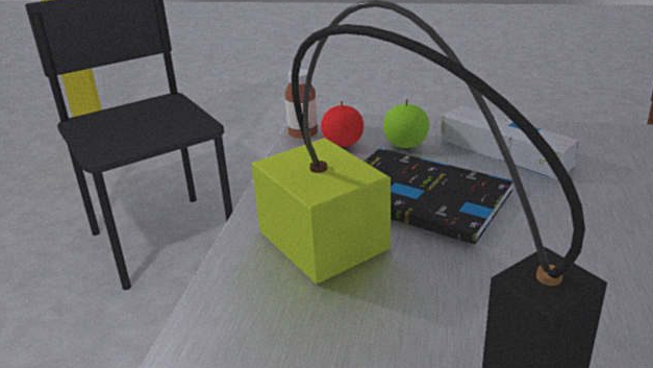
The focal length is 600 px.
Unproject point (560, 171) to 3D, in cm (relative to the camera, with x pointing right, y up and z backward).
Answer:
(13.1, 0.7, -33.0)

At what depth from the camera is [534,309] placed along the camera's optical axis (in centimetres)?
38.3

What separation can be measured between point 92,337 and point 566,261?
1.70 m

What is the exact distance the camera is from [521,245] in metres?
0.65

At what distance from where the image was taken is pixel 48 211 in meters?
2.42

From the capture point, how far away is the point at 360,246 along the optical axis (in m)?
0.63

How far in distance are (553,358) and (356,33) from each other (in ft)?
0.82

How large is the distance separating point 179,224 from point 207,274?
1.71 meters

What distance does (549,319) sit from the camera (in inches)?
14.76

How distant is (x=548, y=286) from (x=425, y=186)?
0.35m

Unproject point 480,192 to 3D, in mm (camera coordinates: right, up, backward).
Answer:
(187, -10, -722)

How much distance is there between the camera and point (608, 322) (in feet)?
1.78

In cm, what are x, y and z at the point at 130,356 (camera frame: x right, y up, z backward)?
(-54.8, -48.0, -172.4)

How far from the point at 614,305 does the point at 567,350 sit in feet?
0.64

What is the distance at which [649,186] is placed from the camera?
29.17 inches

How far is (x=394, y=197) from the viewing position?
722mm

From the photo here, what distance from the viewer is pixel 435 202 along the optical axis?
707 mm

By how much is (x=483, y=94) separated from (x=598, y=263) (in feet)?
1.20
